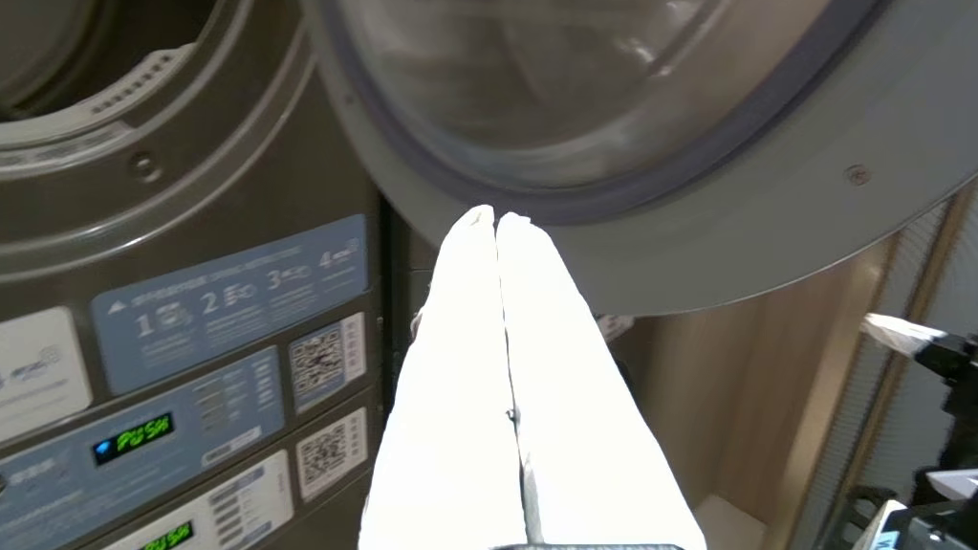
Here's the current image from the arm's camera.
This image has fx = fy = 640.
How wide is the QR label near (333, 451) from the gripper's point of view? Report lengths in metres. roughly 0.101 m
Camera distance of the display near (154, 429)? Report lengths in metres. roughly 0.565 m
